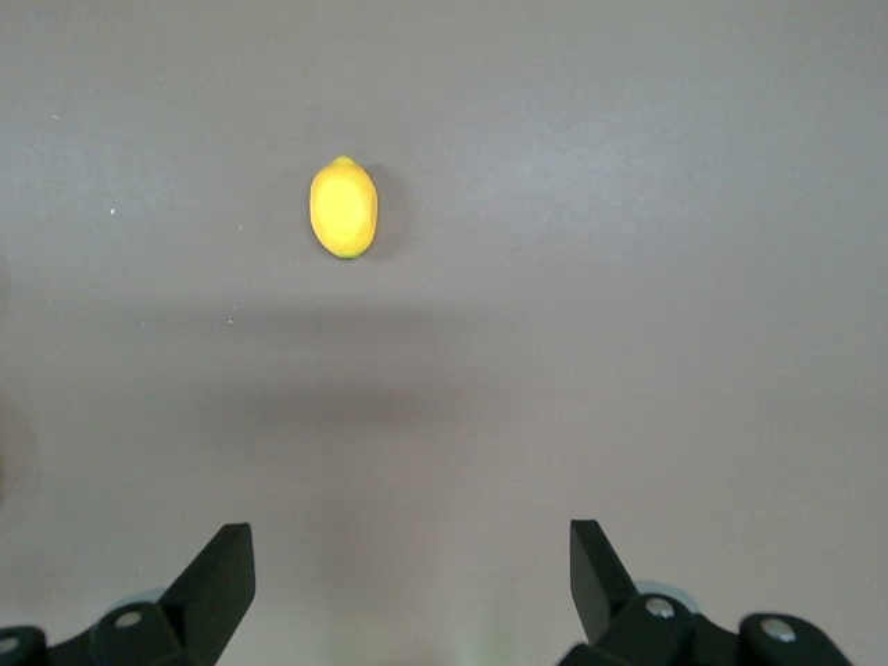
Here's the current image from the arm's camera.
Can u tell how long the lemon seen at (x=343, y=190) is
approx. 9.0 centimetres
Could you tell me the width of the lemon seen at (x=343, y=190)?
approx. 5.9 centimetres
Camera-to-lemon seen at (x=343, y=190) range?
approx. 47.0 centimetres
